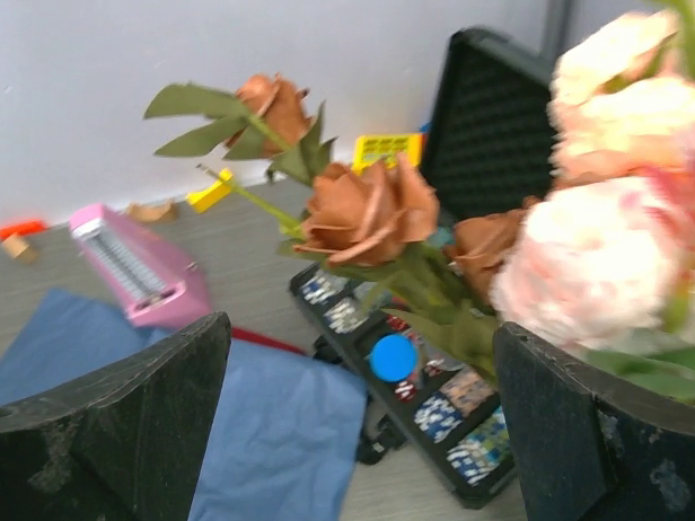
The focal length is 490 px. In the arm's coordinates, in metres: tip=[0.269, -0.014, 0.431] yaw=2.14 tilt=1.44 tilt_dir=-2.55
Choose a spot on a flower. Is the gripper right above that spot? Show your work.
Flower: at (374, 211)
Spot straight below the gripper: (441, 500)
Offset right in the picture ≈ 0.007 m (as if seen from straight overhead; perspective puts the point's pixel left of the landing spot)
Offset up in the picture ≈ 0.037 m
Picture right, in the arm's axes = (cos(yaw), sin(yaw)) = (cos(2.14), sin(2.14)) = (-0.539, 0.842)
Picture up, in the arm's axes = (-sin(yaw), cos(yaw)) = (-0.842, -0.539)
Move = offset right * picture right + offset up * picture up = 0.007 * (-0.539, 0.842) + 0.037 * (-0.842, -0.539) = (-0.035, -0.014) m
Goal = tip + move = (0.269, -0.014) + (-0.035, -0.014) = (0.234, -0.028) m
Distance to move = sqrt((-0.035)^2 + (-0.014)^2) = 0.038 m
Lined up (within 0.02 m)? 0.038 >= 0.02, so no
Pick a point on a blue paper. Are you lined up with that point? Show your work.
Blue paper: at (290, 411)
Spot straight below the gripper: (441, 500)
Offset right in the picture ≈ -0.157 m
Offset up in the picture ≈ 0.090 m
Picture right, in the arm's axes = (cos(yaw), sin(yaw)) = (cos(2.14), sin(2.14)) = (-0.539, 0.842)
Picture up, in the arm's axes = (-sin(yaw), cos(yaw)) = (-0.842, -0.539)
Move = offset right * picture right + offset up * picture up = -0.157 * (-0.539, 0.842) + 0.090 * (-0.842, -0.539) = (0.009, -0.181) m
Goal = tip + move = (0.269, -0.014) + (0.009, -0.181) = (0.278, -0.195) m
Distance to move = sqrt(0.009^2 + (-0.181)^2) = 0.181 m
Lined up (within 0.02 m)? 0.181 >= 0.02, so no
